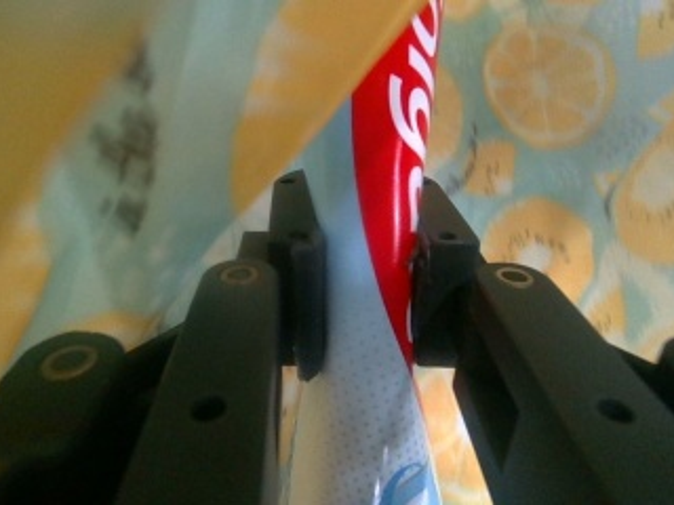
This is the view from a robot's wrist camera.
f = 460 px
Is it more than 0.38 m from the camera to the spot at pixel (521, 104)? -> Nope.
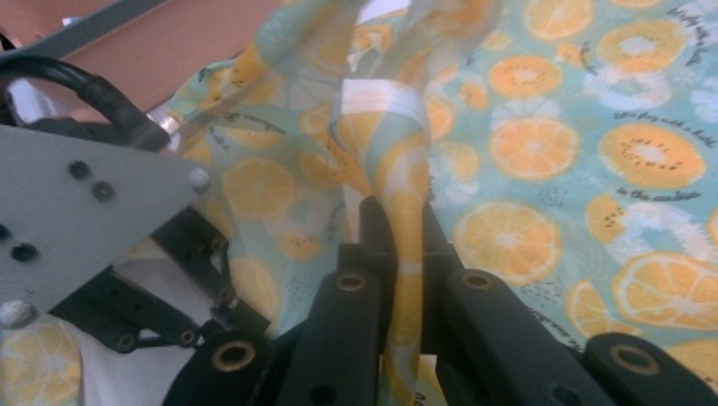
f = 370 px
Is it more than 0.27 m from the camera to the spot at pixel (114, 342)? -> Nope.
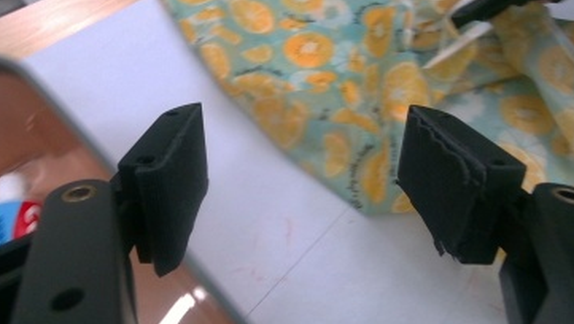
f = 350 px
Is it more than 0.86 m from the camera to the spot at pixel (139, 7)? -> Nope.
